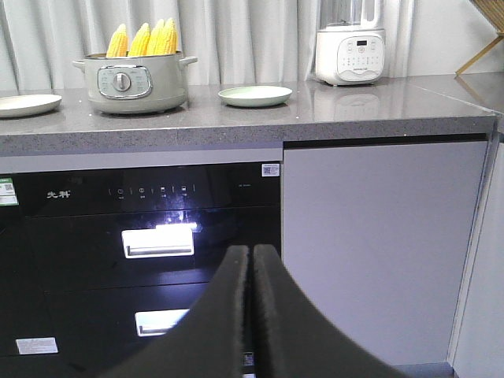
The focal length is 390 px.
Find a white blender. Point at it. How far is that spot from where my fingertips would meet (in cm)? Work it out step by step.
Where the fingertips would meet: at (251, 275), depth ≈ 12.0 cm
White blender: at (350, 41), depth ≈ 119.6 cm
Ahead = object depth - fingertip depth = 119.6 - 12.0 = 107.6 cm
Right of the fingertips ≈ 30.5 cm
Down from the fingertips ≈ -44.7 cm
Distance = √(ahead² + right² + down²) = √(107.6² + 30.5² + (-44.7)²) = 120.4 cm
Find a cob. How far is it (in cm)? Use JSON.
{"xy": [118, 46], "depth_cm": 102.1}
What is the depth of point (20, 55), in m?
1.37
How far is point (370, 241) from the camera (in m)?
0.97
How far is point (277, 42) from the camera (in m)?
1.40
